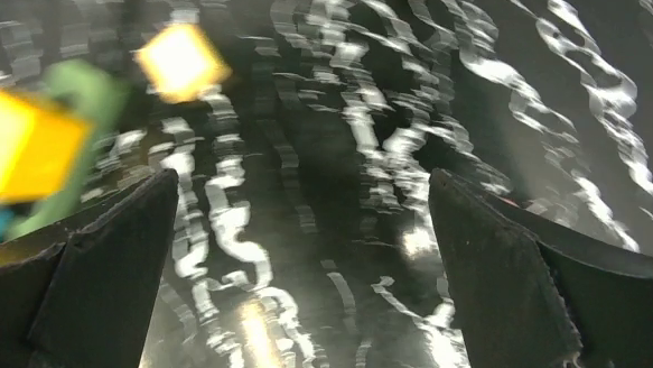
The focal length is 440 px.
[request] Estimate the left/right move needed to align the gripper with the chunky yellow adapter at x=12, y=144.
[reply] 17.9 cm to the left
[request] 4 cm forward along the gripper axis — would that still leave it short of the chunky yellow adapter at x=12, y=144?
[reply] yep
